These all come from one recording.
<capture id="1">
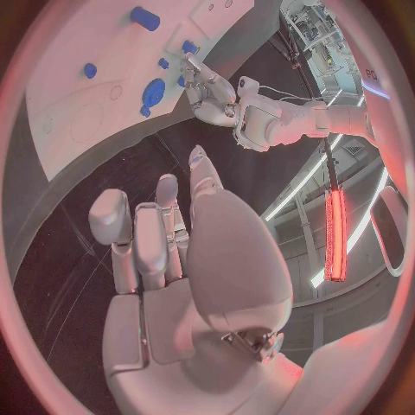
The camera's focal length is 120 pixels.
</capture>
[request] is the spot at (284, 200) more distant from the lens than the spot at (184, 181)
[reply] yes
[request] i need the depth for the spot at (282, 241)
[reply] 247.7 cm
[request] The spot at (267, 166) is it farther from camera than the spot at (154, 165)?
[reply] yes
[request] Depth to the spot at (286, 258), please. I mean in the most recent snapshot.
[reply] 225.0 cm
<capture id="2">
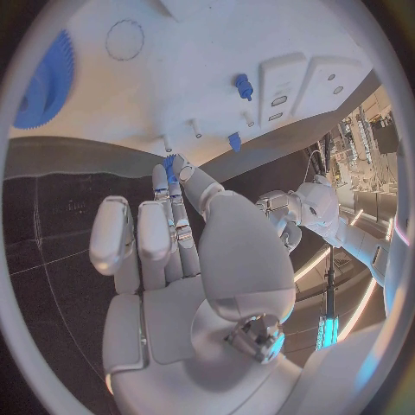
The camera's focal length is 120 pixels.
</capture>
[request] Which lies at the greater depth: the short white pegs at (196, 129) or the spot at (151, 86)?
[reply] the short white pegs at (196, 129)
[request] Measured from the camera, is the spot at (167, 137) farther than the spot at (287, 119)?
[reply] no
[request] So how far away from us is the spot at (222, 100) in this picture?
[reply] 10.9 cm
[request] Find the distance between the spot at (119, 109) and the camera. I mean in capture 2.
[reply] 7.2 cm
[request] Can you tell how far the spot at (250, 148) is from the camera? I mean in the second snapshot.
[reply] 29.2 cm
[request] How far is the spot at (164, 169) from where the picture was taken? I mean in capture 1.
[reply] 78.6 cm
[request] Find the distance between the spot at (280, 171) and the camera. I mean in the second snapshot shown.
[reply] 57.3 cm
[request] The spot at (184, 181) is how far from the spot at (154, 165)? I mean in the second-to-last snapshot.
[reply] 23.5 cm
